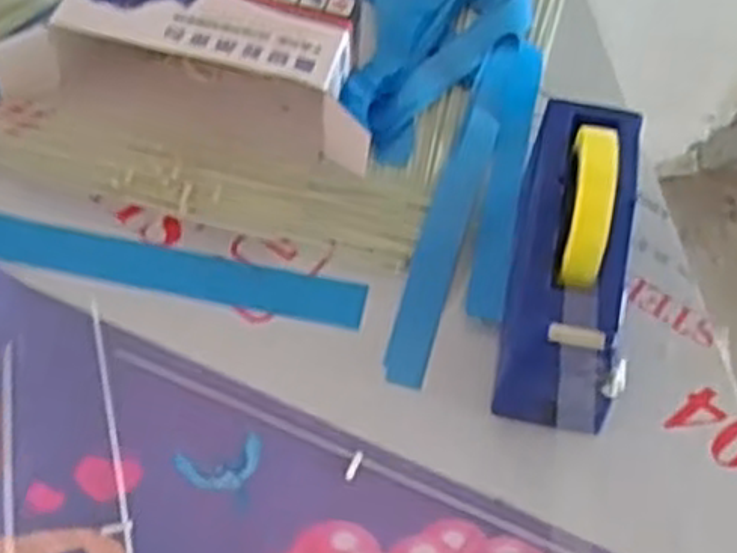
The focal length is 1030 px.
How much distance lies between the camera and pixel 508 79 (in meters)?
0.817

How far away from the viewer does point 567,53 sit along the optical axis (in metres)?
0.868

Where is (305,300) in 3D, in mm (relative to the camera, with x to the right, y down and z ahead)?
(-43, 16, 706)

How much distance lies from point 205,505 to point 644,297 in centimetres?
33.1

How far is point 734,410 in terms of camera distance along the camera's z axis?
67.8 centimetres

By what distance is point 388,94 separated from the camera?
79.9 cm

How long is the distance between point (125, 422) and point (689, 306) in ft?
1.265

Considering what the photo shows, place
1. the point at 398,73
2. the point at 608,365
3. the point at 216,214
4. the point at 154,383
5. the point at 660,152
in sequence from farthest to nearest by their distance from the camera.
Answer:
the point at 660,152, the point at 398,73, the point at 216,214, the point at 154,383, the point at 608,365

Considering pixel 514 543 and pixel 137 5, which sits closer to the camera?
pixel 514 543

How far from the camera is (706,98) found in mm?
1240

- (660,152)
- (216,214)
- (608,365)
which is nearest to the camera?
(608,365)

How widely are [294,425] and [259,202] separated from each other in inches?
6.75

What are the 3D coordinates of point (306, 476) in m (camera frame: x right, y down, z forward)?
(-0.038, 0.122, 0.633)

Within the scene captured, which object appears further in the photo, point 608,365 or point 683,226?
point 683,226

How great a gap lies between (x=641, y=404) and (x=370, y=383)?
17.6 centimetres

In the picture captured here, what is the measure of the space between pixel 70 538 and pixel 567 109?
1.358ft

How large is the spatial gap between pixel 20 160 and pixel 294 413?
290mm

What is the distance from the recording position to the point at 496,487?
2.091ft

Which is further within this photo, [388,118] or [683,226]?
[683,226]

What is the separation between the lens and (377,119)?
78.9cm

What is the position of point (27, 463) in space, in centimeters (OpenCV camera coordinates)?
(-20.4, 11.2, 62.0)

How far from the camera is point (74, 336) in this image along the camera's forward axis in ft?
2.197

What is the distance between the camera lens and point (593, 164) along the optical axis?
620 millimetres
